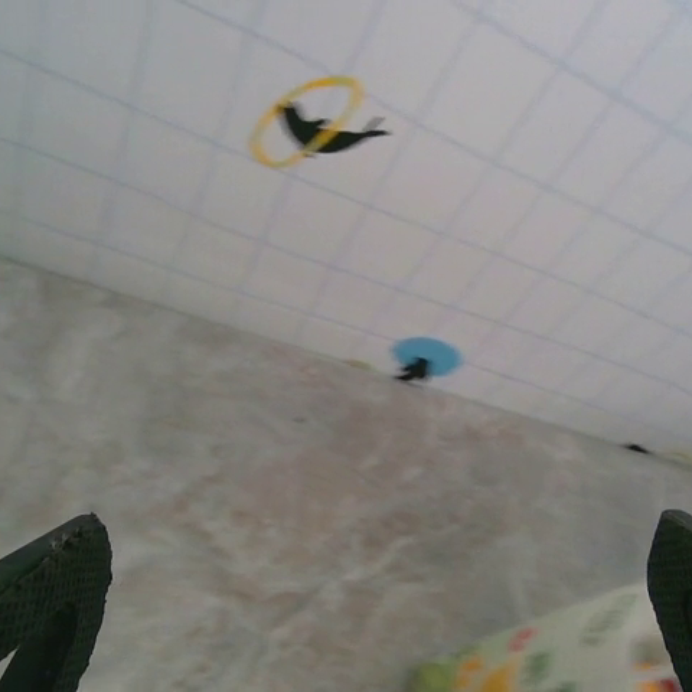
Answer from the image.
- How much more must the gripper move forward for its fingers to be level with the bag @ (561, 665)? A rough figure will do. Answer in a sentence.
- I'd say 4 inches.
- Could you tell me the side and height adjustment to line the gripper up with the bag @ (561, 665)? A rough figure will do. Tell me briefly.
- Just 4 inches right and 8 inches down.
